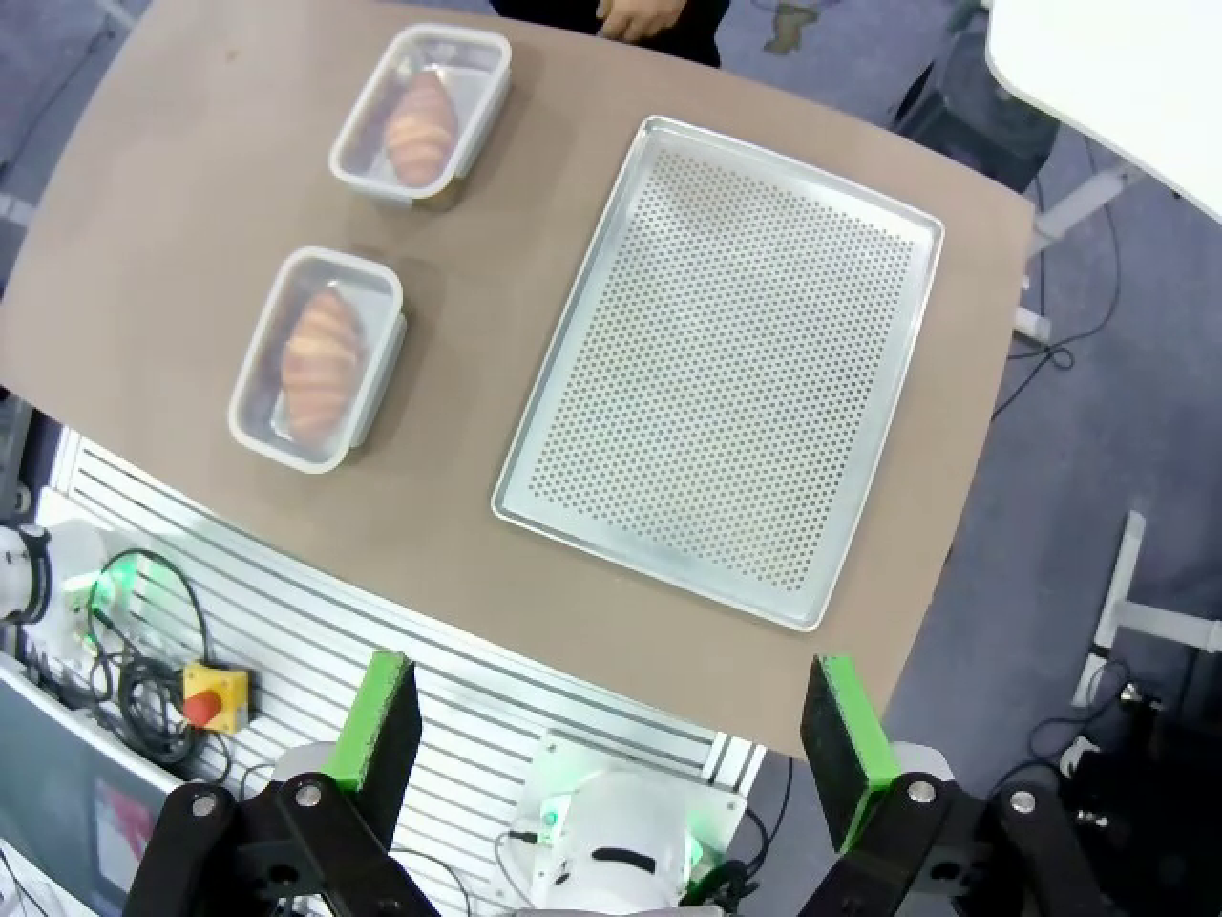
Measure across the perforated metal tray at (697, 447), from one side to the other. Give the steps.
Real size ≈ 30.8 cm
Edge pixels: (565, 308), (887, 430)
Size in the image = √((887 − 565)² + (430 − 308)²) = 344 px
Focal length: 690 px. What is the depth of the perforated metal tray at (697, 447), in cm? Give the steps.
Depth = focal length × real size ÷ size in the image = 690 × 30.8 ÷ 344 = 61.8 cm
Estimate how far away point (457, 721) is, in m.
0.744
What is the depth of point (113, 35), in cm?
161.2
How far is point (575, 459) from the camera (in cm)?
60.5
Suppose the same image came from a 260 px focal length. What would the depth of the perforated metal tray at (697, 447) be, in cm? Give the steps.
Depth = focal length × real size ÷ size in the image = 260 × 30.8 ÷ 344 = 23.3 cm
